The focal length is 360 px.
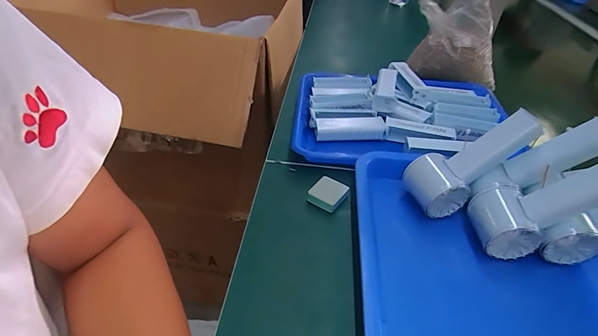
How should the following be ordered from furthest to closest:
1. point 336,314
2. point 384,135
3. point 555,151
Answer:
point 384,135
point 555,151
point 336,314

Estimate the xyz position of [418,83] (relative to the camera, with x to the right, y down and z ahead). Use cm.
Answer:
(19.7, -14.0, 58.9)

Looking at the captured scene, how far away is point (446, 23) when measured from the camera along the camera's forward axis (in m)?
0.706

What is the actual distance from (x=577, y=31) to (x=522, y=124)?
1082mm

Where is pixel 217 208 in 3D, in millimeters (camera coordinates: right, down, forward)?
(-189, 95, 831)

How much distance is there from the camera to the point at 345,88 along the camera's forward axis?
0.614 meters

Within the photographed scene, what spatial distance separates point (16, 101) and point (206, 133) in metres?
0.374

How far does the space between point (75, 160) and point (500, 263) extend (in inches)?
15.94

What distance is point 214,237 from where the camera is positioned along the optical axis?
88.8 cm

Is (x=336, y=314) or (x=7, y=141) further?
(x=336, y=314)

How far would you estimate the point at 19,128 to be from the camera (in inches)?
7.93

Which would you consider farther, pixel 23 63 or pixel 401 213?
pixel 401 213

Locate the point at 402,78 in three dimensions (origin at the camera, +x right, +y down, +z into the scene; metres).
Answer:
(0.176, -0.153, 0.611)

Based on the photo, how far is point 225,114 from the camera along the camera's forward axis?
0.571 meters

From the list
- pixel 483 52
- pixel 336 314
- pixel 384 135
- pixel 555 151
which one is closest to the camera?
pixel 336 314

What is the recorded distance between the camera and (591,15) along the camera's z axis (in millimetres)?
1222

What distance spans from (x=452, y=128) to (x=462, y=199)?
16.4cm

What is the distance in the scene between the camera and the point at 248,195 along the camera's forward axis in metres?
0.775

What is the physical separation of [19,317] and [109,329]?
0.209ft

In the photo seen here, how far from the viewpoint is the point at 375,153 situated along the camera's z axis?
0.467m

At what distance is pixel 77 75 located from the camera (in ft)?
0.835

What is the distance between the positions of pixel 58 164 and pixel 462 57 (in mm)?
649

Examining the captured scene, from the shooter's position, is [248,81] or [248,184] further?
[248,184]
